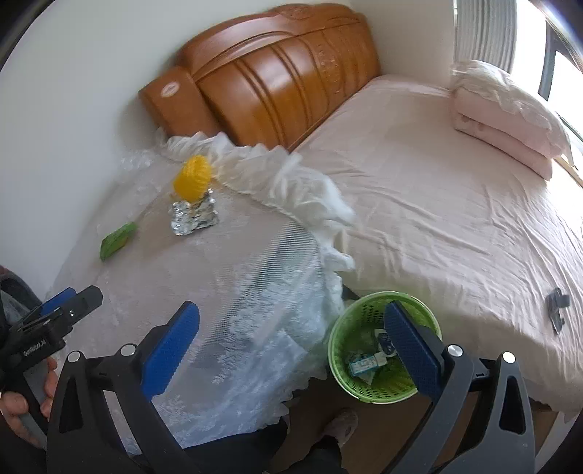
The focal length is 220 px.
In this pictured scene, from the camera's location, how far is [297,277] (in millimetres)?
295

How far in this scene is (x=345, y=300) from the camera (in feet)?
2.004

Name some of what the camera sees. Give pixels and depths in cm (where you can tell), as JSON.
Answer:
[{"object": "wooden headboard", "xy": [277, 80], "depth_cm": 65.3}, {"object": "bed", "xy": [437, 190], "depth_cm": 63.1}, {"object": "green mesh bin", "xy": [379, 346]}, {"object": "green wrapper", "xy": [117, 241], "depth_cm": 33.6}, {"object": "lace-covered table", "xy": [219, 277]}]

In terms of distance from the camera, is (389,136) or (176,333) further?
(389,136)

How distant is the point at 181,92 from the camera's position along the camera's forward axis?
46.9 cm

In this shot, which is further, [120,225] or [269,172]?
[120,225]

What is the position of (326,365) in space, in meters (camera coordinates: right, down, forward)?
(0.114, 0.403, 0.636)

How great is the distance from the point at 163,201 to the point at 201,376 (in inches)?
12.80

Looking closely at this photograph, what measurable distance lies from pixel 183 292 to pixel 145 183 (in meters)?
0.344

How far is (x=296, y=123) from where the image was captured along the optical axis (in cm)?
80.8

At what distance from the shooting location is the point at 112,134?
44.4 cm

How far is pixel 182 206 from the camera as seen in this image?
0.341 metres

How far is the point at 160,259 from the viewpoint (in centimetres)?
31.2

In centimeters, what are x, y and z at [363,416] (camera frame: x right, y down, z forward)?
(31.9, 78.1, 72.6)

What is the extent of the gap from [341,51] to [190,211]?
1107mm

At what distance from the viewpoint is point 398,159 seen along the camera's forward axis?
2.402 feet

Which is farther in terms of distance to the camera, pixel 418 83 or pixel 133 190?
pixel 418 83

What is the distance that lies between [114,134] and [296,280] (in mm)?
654
